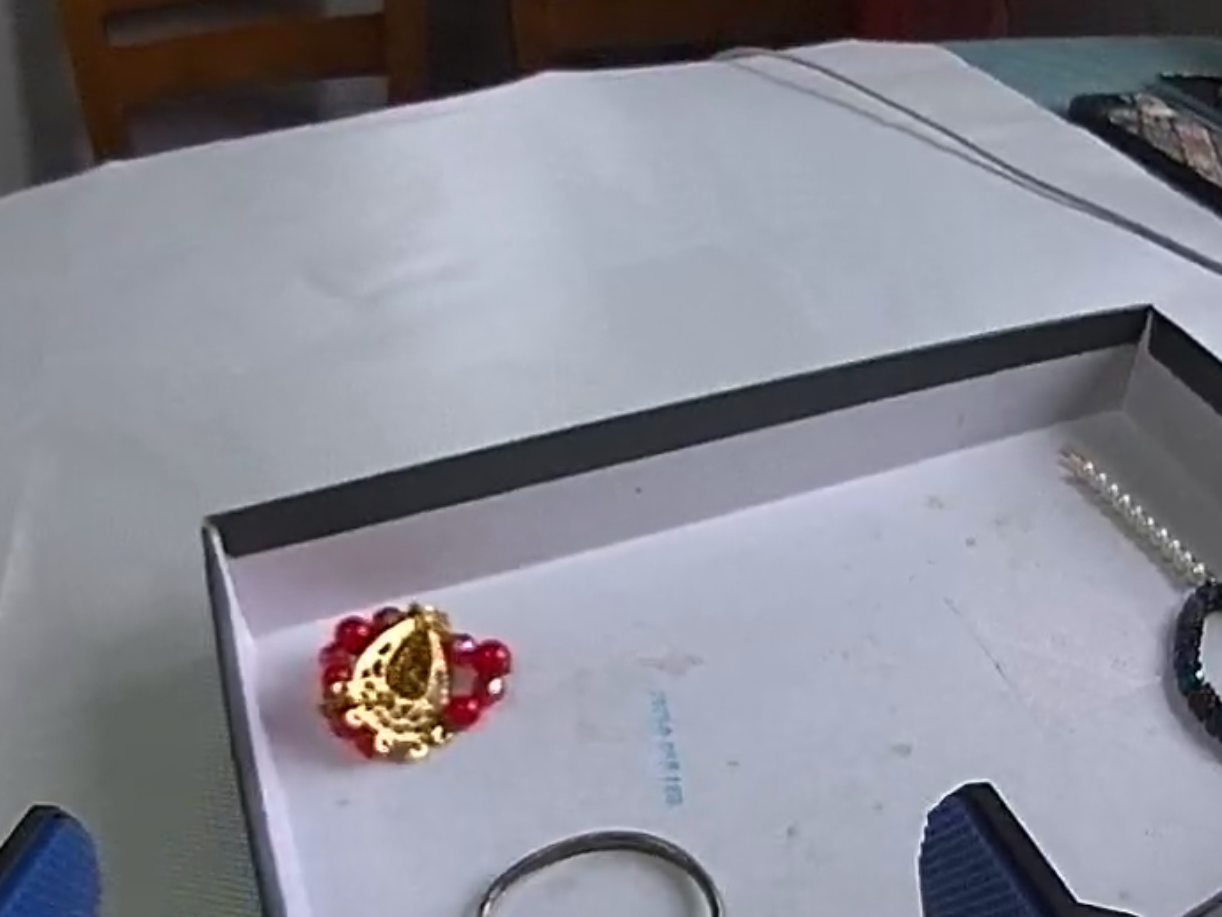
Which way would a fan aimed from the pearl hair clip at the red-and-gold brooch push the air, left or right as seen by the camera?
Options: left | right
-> left
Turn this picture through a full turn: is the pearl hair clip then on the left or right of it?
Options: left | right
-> right
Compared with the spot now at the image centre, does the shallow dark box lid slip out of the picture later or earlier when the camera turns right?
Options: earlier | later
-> later
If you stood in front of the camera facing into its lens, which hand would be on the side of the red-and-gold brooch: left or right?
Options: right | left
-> right
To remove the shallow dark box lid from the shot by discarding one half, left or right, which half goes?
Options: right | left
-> right
